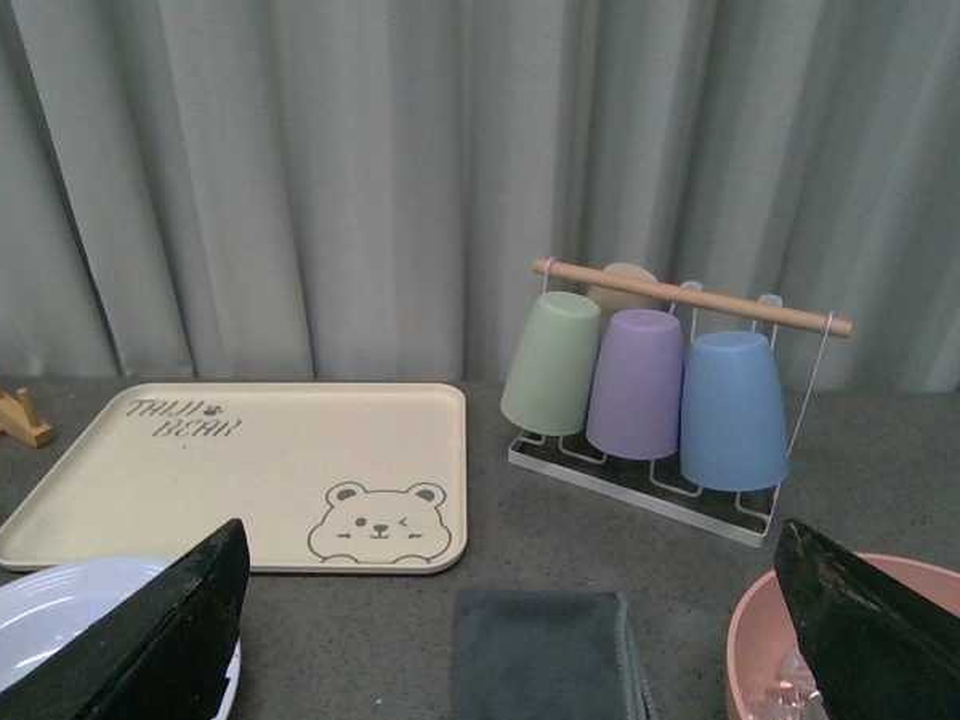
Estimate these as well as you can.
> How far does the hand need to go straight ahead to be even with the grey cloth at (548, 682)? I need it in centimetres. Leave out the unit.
17.8
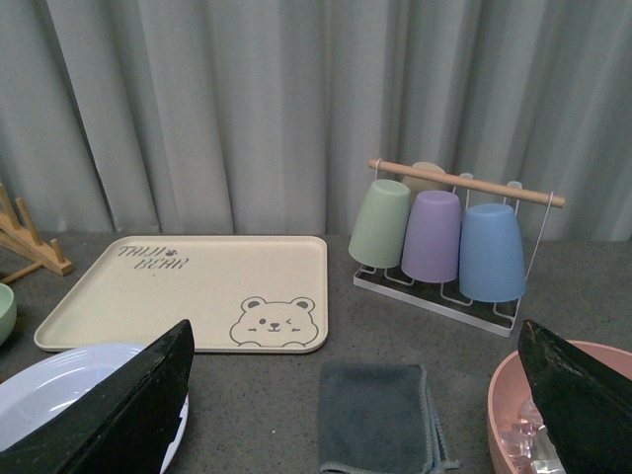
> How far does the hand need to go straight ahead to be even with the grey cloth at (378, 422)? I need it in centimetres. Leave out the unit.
17.7
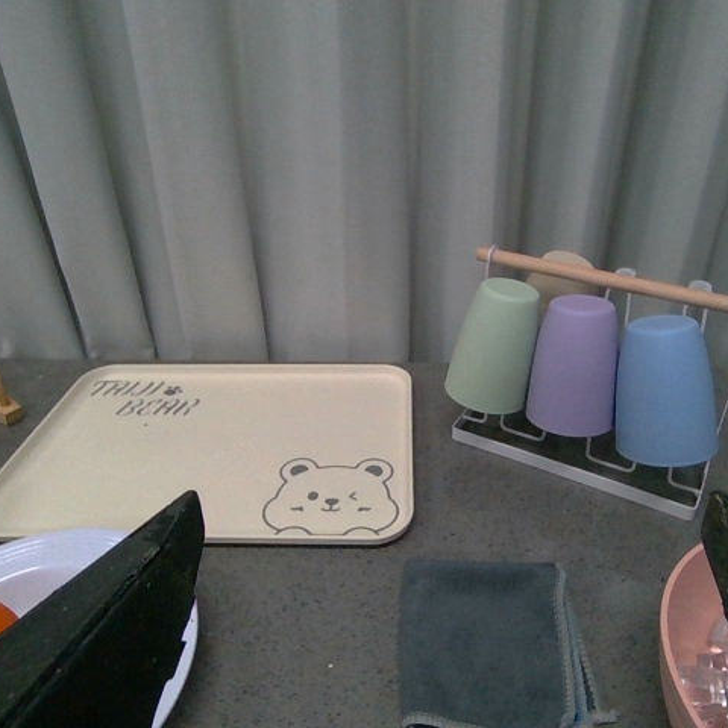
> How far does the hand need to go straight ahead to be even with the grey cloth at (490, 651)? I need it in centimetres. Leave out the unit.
17.4
